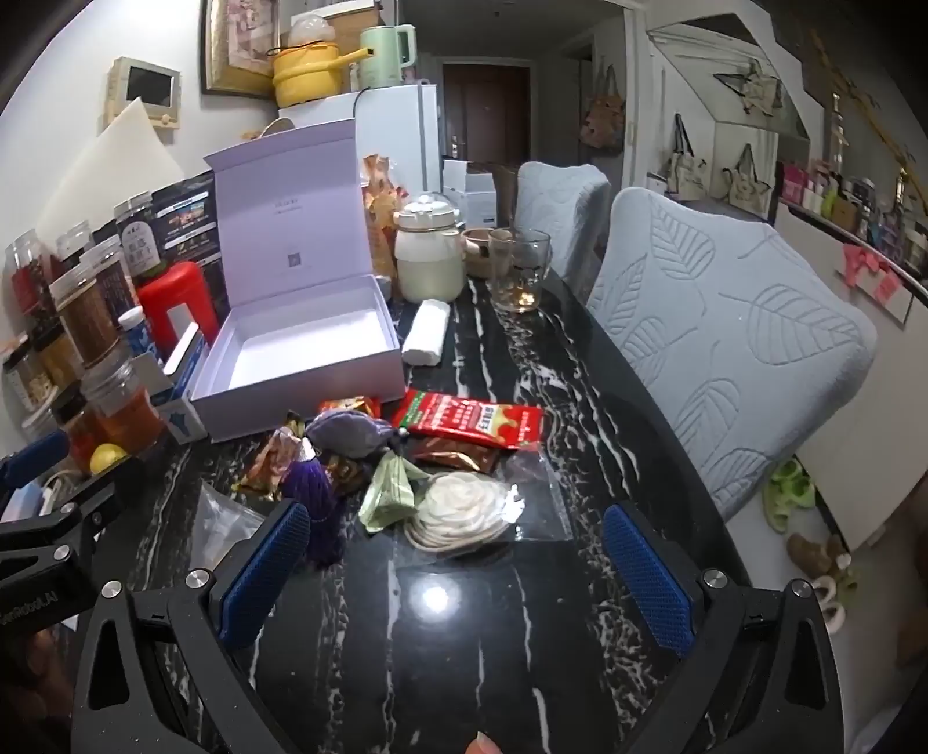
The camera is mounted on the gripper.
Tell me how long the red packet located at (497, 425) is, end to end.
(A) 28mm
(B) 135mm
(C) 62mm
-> (B)
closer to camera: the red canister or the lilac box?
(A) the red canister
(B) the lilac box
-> (A)
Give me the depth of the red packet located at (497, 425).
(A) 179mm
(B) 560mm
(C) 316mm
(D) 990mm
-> (C)
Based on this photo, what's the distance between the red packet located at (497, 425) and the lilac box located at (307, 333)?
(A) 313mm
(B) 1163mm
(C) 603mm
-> (A)
